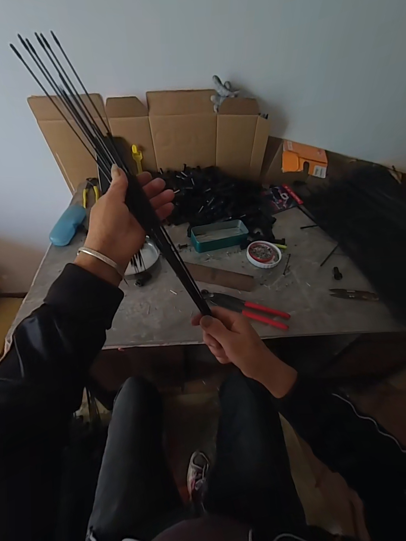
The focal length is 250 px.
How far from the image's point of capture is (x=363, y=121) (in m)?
1.009

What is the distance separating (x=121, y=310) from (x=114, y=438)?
0.993ft

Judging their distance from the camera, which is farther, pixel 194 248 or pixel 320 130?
pixel 320 130

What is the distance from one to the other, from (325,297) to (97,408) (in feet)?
3.425

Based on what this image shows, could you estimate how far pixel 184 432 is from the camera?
111.9 centimetres

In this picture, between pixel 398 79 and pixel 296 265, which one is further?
pixel 398 79

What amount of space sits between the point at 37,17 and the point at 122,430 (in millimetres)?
1244

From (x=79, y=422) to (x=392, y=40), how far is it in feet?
5.787

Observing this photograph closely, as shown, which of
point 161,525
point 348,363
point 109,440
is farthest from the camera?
point 348,363

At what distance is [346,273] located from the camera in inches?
25.03

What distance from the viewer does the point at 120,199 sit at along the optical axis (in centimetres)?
31.0

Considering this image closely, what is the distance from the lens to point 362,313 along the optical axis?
578mm

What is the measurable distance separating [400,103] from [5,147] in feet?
5.122

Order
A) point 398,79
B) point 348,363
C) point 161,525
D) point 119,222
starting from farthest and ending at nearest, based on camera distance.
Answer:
point 348,363 → point 398,79 → point 161,525 → point 119,222

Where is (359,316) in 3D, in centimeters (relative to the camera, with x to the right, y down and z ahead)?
(36.8, 10.7, 57.6)

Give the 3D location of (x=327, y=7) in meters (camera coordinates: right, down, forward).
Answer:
(0.503, -1.061, 0.989)

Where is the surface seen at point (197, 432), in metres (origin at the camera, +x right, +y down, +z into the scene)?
(-0.027, 0.747, 1.128)

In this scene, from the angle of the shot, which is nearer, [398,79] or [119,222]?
[119,222]

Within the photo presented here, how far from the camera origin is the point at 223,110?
723mm

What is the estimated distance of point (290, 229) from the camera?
2.535 ft

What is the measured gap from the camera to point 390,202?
2.511 ft

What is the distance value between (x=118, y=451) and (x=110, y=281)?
0.453 metres

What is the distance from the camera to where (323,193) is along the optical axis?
891mm
